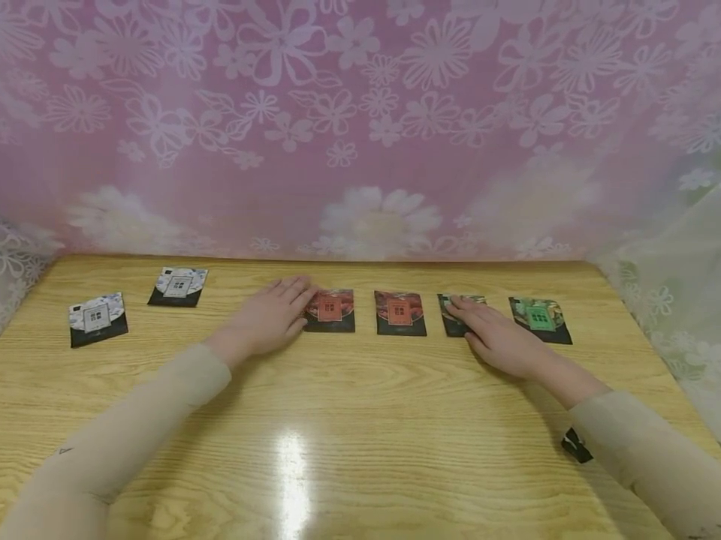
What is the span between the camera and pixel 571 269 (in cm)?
69.5

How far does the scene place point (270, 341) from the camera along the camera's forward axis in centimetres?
48.0

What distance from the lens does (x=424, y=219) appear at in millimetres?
550

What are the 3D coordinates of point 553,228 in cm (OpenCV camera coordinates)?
(28.9, -7.0, 58.1)

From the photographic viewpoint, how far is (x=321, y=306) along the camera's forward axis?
58.1 centimetres

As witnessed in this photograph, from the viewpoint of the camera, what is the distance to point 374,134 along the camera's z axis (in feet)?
1.371

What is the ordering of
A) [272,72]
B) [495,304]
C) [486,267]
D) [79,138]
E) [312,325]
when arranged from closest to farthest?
1. [272,72]
2. [79,138]
3. [312,325]
4. [495,304]
5. [486,267]

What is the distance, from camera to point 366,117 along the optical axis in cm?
39.8

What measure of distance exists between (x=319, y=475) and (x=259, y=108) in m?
0.464

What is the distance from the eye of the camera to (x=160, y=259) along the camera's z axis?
2.028 ft

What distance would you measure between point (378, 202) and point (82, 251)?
529 mm

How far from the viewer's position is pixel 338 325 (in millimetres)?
561

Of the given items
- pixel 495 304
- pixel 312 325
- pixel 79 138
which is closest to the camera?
pixel 79 138

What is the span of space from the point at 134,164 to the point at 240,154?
14.8 cm

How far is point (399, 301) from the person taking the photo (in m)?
0.599

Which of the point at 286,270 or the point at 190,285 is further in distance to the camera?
the point at 286,270

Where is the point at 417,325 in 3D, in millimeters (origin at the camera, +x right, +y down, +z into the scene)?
(88, 97, 580)

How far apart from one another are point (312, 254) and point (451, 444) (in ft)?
1.189

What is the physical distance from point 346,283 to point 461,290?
197mm

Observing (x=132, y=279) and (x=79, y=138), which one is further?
(x=132, y=279)

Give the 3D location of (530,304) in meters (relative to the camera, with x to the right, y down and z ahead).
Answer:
(0.277, 0.063, 0.628)

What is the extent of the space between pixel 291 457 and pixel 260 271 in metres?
0.332

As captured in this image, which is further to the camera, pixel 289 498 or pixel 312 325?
pixel 312 325
